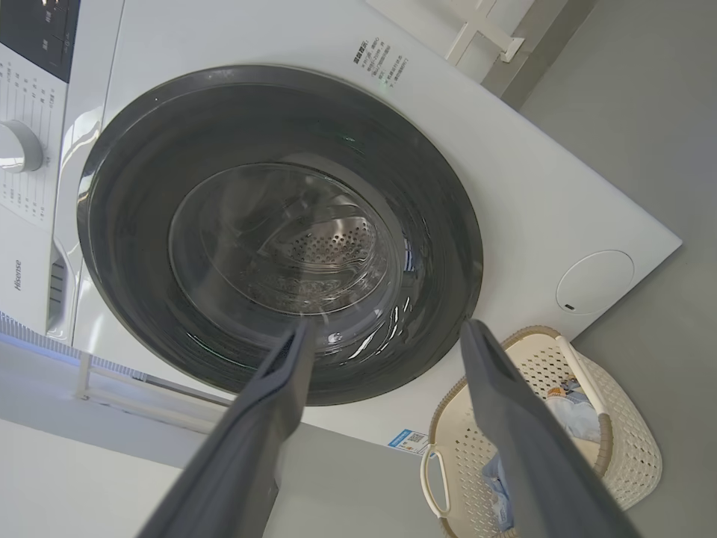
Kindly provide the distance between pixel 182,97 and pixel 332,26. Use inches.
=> It comes to 5.9 inches.
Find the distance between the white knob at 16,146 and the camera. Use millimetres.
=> 400 millimetres from the camera.
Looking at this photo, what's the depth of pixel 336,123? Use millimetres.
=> That's 339 millimetres.
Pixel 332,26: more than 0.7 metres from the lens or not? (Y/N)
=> N
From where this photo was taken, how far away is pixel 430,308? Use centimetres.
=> Somewhere near 46.2 centimetres.
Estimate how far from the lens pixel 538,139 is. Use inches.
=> Depth: 15.0 inches.
